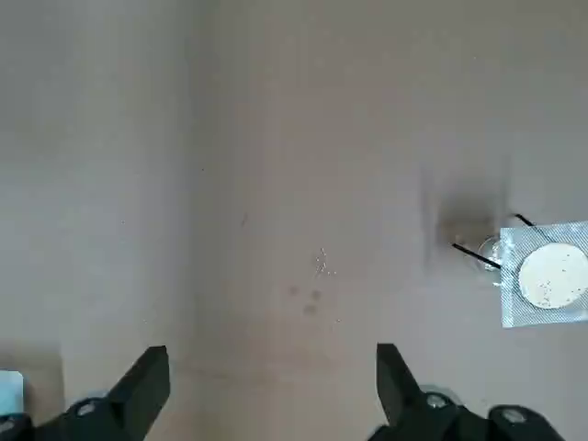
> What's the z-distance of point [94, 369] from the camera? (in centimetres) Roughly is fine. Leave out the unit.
61
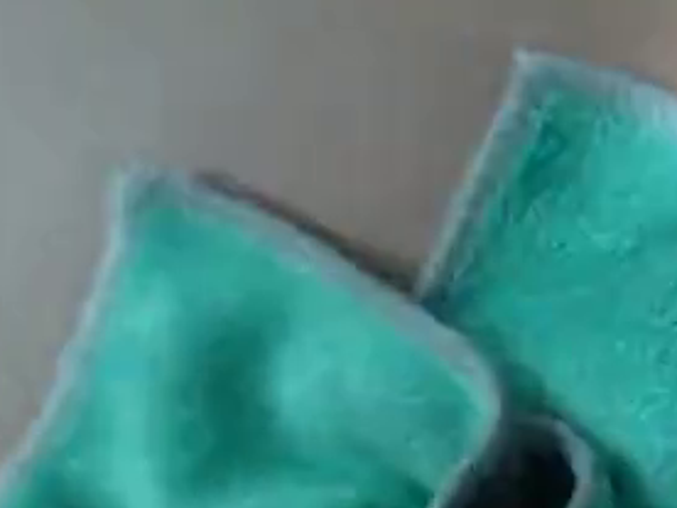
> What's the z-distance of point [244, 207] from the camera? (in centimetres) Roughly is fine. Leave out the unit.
19
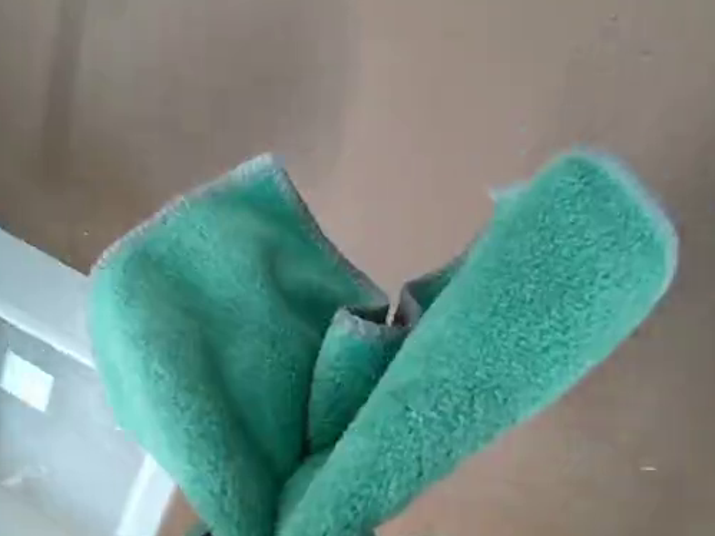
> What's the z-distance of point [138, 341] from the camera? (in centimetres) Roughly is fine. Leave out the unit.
12
